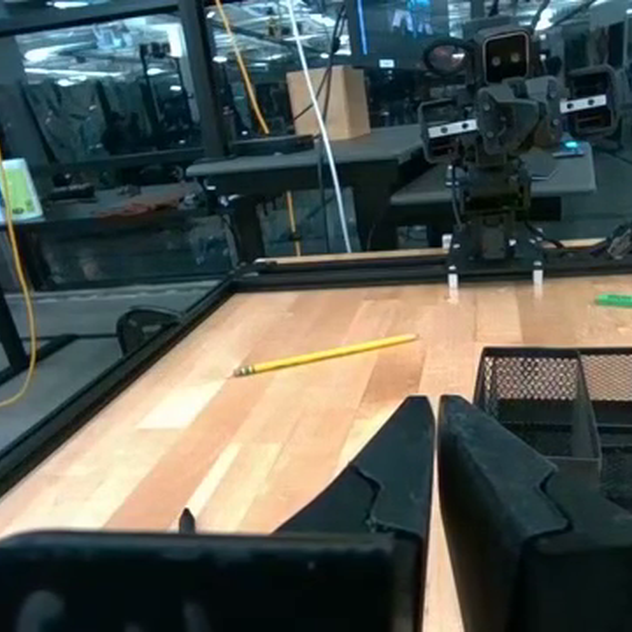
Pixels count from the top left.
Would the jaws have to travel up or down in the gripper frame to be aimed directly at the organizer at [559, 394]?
Move down.
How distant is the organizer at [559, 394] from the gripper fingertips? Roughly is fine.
Looks like 24 centimetres.
